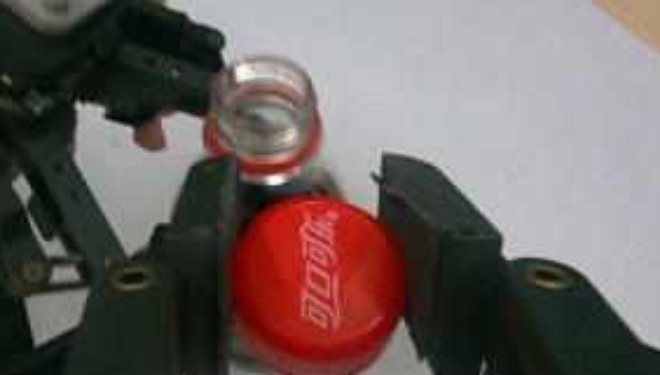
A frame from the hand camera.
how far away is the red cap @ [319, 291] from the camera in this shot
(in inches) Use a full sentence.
The camera is separated from the red cap @ [319, 291] by 3 in.
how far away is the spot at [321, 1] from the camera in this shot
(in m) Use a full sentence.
From the viewpoint of this photo, the spot at [321, 1] is 0.44 m away.
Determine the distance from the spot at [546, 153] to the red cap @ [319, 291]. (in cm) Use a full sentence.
Between the spot at [546, 153] and the red cap @ [319, 291], the distance is 32 cm.
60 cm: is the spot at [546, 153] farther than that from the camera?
no
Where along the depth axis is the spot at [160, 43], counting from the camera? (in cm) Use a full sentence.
The estimated depth of the spot at [160, 43] from the camera is 18 cm.
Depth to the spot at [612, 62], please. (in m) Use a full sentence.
In camera coordinates, the spot at [612, 62] has a depth of 0.42 m.
